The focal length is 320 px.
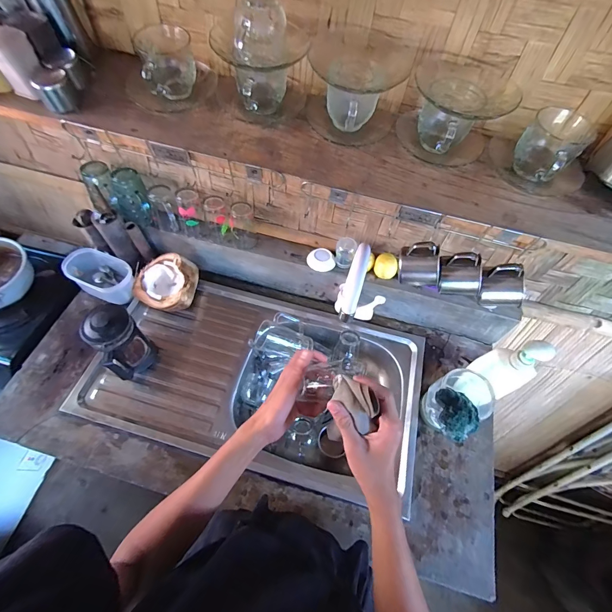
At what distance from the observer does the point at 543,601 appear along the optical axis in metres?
1.214

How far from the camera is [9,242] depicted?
32.13 inches

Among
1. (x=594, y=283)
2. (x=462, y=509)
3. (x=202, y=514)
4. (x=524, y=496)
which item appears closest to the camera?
(x=202, y=514)

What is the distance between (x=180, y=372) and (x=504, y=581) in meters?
1.573

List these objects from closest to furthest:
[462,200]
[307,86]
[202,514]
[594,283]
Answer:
[202,514], [462,200], [307,86], [594,283]

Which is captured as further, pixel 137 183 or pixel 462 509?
pixel 137 183

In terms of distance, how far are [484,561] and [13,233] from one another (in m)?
1.517

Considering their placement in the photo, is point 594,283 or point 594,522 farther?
point 594,522

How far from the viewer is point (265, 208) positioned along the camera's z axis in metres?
0.782

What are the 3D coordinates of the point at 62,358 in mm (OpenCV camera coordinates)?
(-579, 124, 754)

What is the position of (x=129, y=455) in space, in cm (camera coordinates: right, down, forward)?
(-36.5, 30.7, 65.5)

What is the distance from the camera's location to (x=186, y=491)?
1.351 ft

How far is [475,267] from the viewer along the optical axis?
49.5 cm

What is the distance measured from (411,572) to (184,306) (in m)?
0.664

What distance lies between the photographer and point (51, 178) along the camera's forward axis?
0.829m

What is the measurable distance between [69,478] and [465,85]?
1.865 metres

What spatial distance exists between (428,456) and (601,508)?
3.618 ft

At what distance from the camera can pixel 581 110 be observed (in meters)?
0.479

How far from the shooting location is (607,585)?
1.127 metres

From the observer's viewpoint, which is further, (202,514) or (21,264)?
(21,264)

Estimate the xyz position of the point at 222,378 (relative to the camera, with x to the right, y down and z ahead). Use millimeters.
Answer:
(-199, 172, 753)

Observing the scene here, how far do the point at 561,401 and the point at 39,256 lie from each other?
1.568 m

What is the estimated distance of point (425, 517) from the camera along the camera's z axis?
622 mm
